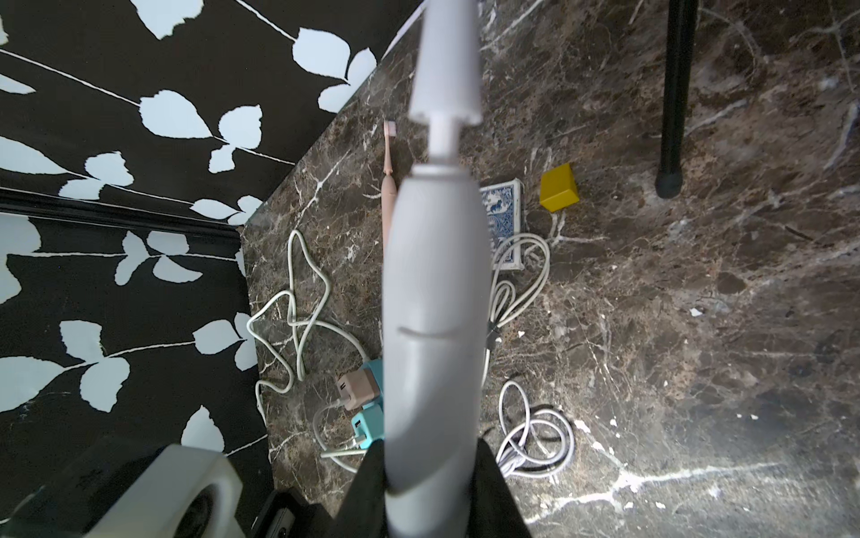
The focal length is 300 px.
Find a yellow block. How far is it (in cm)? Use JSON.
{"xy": [558, 188], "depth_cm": 29.1}
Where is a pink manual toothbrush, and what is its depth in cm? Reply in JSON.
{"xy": [388, 186], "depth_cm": 44.6}
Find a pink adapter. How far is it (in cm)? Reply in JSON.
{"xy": [358, 386], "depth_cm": 40.5}
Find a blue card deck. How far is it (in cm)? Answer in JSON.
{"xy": [501, 219], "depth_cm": 33.5}
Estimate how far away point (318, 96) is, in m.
0.555
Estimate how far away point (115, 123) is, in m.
0.489
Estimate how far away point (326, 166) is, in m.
0.574
